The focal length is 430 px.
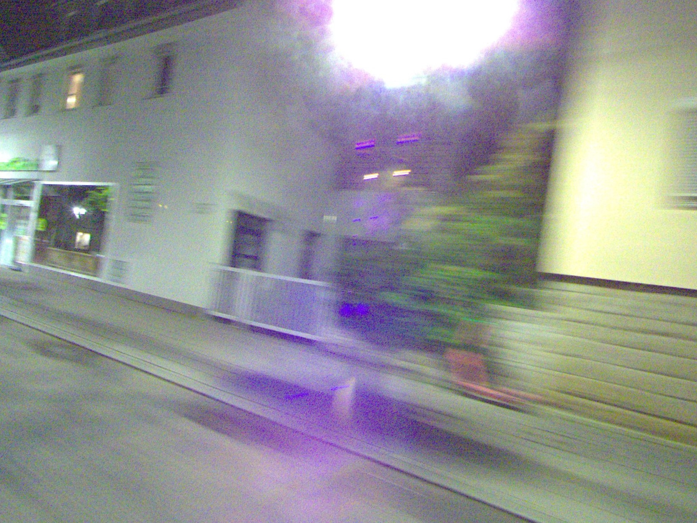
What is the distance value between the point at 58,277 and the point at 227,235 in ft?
22.1

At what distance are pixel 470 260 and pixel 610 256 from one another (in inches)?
72.8

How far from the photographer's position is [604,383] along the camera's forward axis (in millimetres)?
5590

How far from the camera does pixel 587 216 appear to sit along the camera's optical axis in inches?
231

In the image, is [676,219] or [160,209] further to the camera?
[160,209]

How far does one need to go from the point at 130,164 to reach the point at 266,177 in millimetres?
3964

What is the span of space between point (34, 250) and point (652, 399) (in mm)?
17023

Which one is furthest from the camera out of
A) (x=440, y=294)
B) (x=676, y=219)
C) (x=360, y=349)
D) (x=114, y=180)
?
(x=114, y=180)

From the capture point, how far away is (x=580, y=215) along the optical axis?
5911 millimetres

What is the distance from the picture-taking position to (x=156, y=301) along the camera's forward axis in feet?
34.9

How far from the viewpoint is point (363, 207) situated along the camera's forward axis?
13.2m

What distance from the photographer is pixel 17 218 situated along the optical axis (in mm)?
16480

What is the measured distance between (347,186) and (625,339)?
30.3ft

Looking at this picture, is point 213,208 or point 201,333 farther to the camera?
point 213,208

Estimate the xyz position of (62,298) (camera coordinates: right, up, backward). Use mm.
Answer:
(-6709, -840, -10087)

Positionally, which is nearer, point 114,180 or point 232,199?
point 232,199

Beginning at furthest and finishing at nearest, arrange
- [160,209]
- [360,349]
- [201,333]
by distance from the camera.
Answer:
[160,209]
[201,333]
[360,349]

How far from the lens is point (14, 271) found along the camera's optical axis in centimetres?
1476

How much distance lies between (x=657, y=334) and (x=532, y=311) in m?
1.48

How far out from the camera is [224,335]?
8227 mm

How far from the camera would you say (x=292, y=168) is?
39.4 feet

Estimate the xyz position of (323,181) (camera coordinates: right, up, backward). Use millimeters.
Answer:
(-758, 2370, -13294)

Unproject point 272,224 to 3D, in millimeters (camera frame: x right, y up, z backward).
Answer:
(-2062, 959, -11630)
